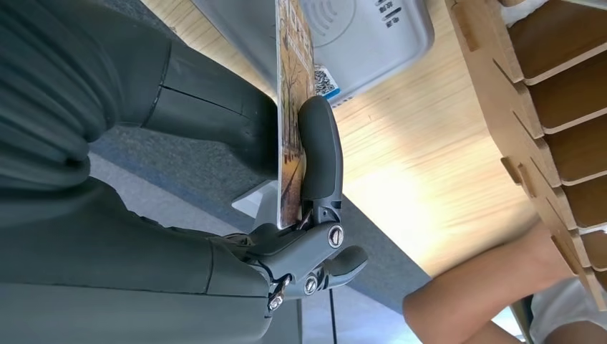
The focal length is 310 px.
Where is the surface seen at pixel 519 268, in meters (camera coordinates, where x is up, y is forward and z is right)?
(-0.106, 0.351, 0.250)

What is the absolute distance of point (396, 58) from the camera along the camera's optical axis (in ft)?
0.515

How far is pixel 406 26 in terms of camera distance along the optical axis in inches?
5.67

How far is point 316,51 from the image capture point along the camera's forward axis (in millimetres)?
150

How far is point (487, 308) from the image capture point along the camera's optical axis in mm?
379

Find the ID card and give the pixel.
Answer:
(290, 107)

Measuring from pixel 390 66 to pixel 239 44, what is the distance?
78 mm

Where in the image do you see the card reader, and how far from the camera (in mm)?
(358, 32), 145 mm

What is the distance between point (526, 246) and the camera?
0.346m

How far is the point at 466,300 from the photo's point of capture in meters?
0.386

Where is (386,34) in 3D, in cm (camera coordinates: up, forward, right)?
(6.8, 14.7, 4.0)

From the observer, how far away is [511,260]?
35.6 cm

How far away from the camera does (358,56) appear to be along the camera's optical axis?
0.155 m
